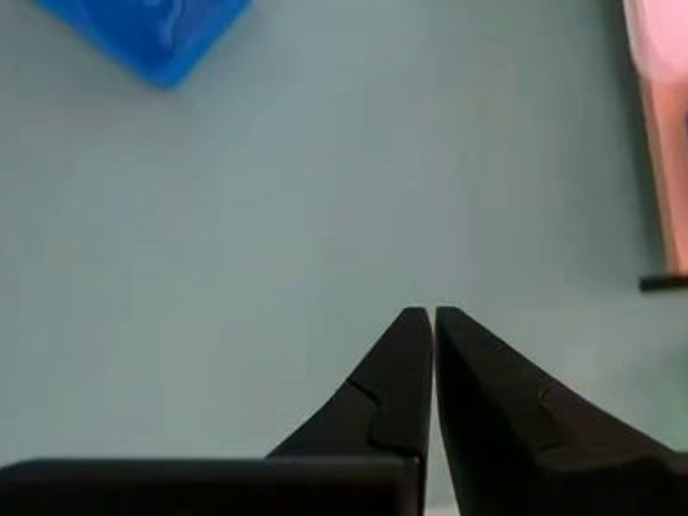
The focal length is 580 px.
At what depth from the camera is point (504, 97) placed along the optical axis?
1.330ft

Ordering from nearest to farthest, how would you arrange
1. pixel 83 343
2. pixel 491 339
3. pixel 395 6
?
1. pixel 491 339
2. pixel 83 343
3. pixel 395 6

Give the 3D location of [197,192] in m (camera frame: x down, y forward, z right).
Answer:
(-0.041, 0.375, -0.090)

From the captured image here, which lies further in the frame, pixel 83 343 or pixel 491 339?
pixel 83 343

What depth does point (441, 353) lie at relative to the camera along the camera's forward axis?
0.305 ft

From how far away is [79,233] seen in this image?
1.196 ft

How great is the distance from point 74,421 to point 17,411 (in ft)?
0.104

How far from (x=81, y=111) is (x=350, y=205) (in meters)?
0.177

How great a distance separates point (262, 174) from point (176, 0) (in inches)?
5.11

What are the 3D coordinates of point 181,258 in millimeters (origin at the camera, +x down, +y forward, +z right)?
(0, 368, -98)

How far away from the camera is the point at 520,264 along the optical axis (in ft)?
1.277

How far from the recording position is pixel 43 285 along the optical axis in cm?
35.8

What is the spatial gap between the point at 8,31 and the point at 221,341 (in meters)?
0.235

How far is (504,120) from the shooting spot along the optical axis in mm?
403

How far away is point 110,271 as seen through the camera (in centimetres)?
36.3

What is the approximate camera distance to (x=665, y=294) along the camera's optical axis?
0.396 m

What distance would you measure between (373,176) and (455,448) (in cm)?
30.9

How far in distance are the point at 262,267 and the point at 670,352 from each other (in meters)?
0.284

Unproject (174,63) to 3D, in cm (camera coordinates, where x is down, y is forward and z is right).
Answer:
(-12.0, 36.6, -10.3)

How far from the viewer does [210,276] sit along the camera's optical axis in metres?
0.369

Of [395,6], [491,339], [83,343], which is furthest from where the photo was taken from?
[395,6]

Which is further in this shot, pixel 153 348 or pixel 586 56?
pixel 586 56

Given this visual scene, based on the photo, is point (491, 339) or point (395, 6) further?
point (395, 6)
